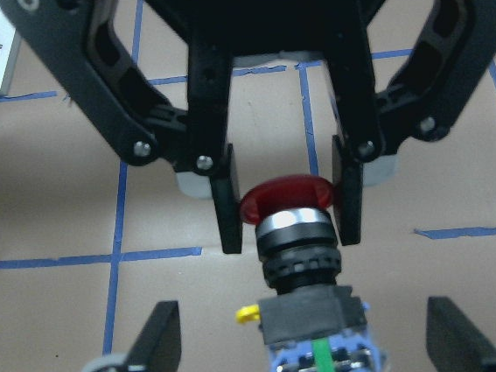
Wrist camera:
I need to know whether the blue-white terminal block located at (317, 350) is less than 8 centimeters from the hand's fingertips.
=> yes
